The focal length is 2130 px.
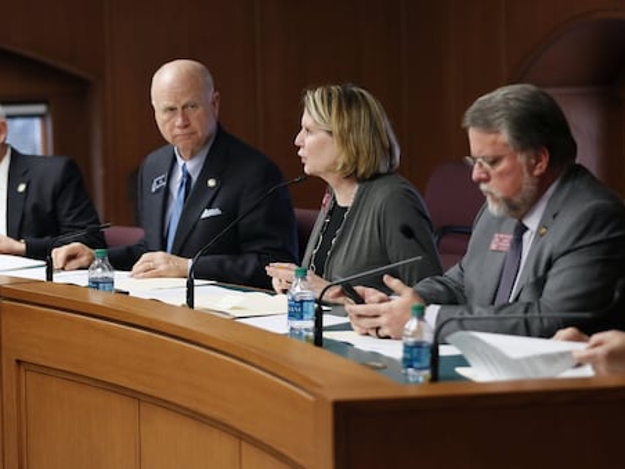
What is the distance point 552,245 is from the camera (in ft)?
17.1

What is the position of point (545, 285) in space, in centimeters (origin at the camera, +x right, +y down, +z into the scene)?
(57, 13, 521)

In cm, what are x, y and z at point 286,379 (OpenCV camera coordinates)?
(-5, 29, 426)

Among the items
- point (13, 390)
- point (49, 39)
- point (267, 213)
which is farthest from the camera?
point (49, 39)

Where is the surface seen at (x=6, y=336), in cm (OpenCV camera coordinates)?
(-88, 29, 615)

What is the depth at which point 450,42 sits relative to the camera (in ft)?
41.0

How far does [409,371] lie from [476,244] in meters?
1.59

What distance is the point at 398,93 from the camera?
1307 centimetres

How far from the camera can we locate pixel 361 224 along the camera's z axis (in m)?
6.70

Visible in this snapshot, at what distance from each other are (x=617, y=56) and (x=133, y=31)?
2.79 metres

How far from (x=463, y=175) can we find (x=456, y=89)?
67.6 inches

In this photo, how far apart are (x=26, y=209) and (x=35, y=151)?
3.92 meters

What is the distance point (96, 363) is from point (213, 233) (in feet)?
7.06

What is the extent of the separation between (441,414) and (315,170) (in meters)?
3.11

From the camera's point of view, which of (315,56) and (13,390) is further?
(315,56)

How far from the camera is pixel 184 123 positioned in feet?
25.9

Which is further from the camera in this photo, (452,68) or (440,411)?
(452,68)

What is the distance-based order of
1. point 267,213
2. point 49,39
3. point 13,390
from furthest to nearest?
point 49,39 → point 267,213 → point 13,390

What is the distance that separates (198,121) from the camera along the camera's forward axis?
312 inches

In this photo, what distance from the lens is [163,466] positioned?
17.3 ft

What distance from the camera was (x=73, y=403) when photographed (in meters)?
5.83

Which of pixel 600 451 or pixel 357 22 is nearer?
pixel 600 451

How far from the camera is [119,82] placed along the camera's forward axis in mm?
12140
